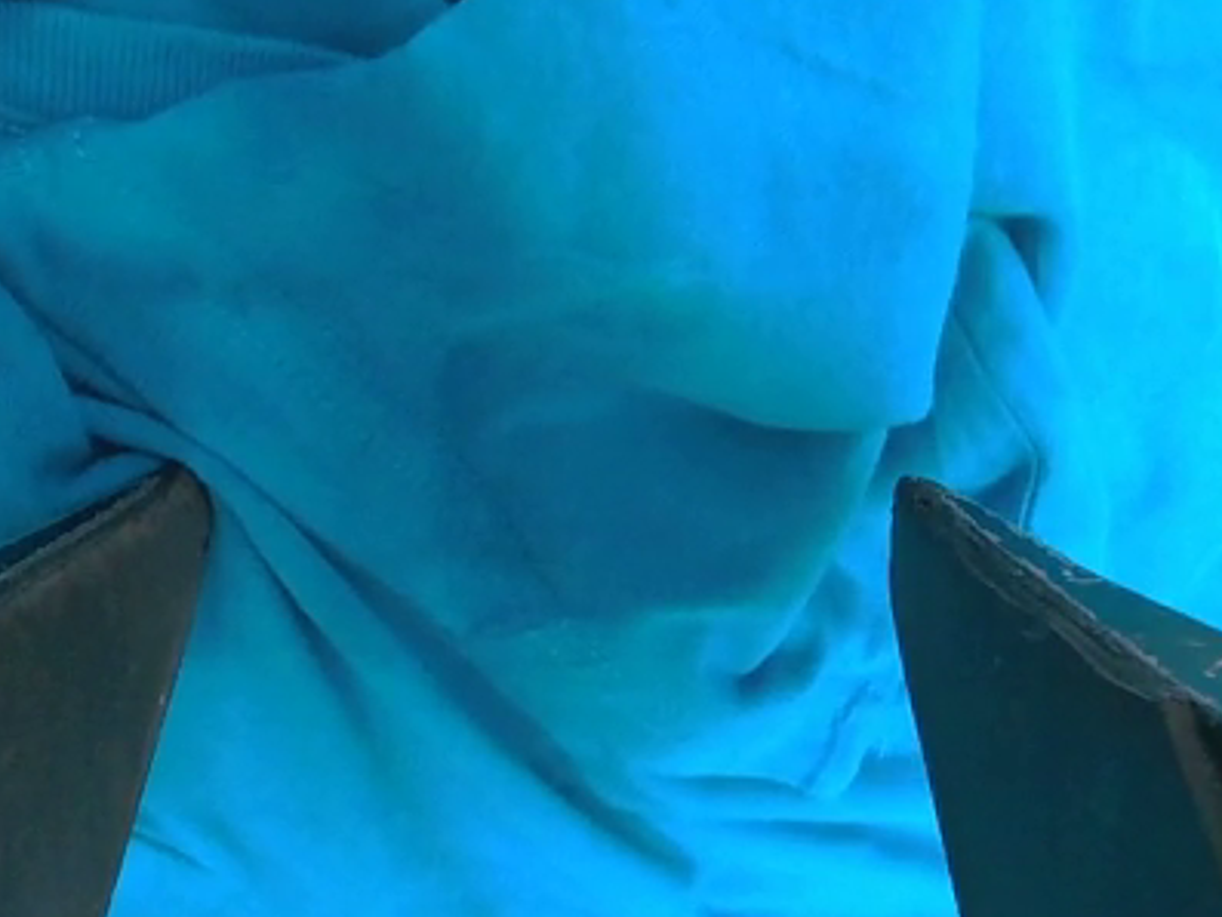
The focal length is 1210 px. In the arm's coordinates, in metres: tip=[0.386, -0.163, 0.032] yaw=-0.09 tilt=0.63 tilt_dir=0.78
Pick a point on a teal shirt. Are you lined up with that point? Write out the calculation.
Teal shirt: pixel (506, 87)
Spot straight below the gripper: (525, 483)
Error right in the image: about -0.003 m
Error up in the image: about 0.050 m
Image right, in the arm's axes = (cos(yaw), sin(yaw)) = (cos(-0.09), sin(-0.09)) = (0.996, -0.090)
Image up, in the arm's axes = (-sin(yaw), cos(yaw)) = (0.090, 0.996)
Move = error right * image right + error up * image up = -0.003 * (0.996, -0.090) + 0.050 * (0.090, 0.996) = (0.002, 0.050) m
Target = tip + move = (0.386, -0.163) + (0.002, 0.050) = (0.388, -0.113) m
Length of the move = sqrt(0.002^2 + 0.050^2) = 0.050 m
Lined up (within 0.02 m)? 0.050 >= 0.02, so no
